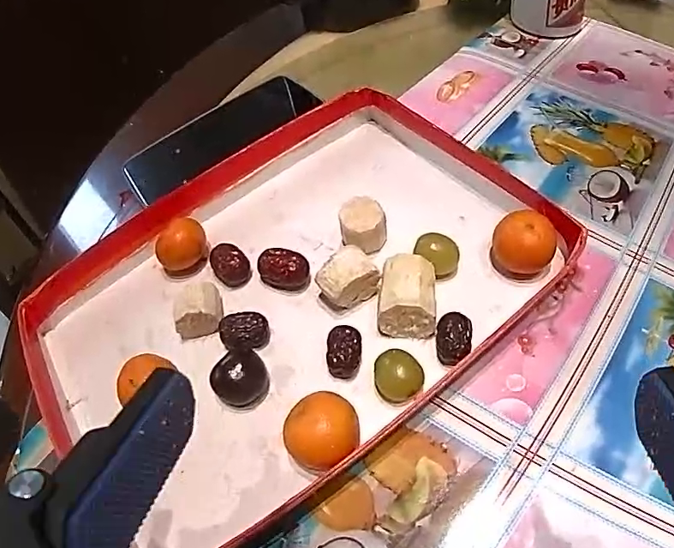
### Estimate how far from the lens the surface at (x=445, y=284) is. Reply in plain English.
The surface at (x=445, y=284) appears at a camera distance of 0.293m.

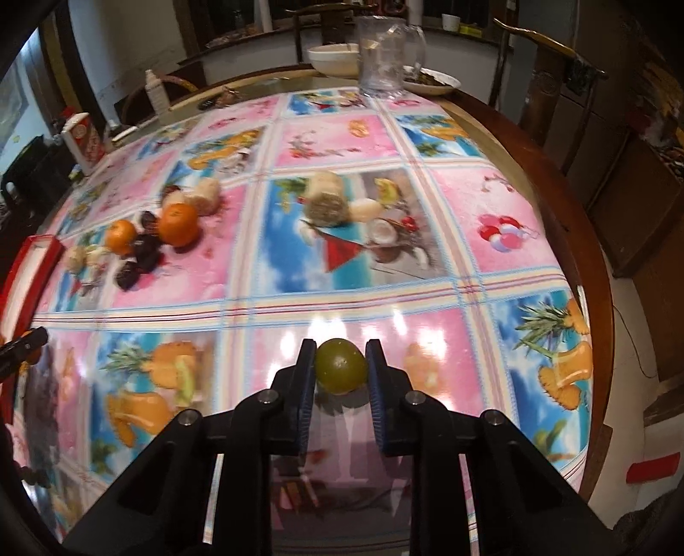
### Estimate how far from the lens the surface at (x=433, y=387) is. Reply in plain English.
The surface at (x=433, y=387) appears at a camera distance of 0.127m.

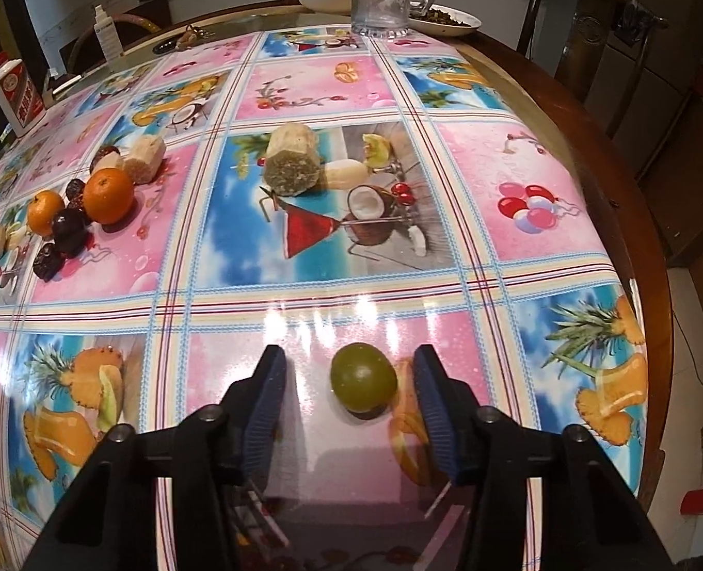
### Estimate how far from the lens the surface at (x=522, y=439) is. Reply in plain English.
The surface at (x=522, y=439) appears at a camera distance of 0.065m.

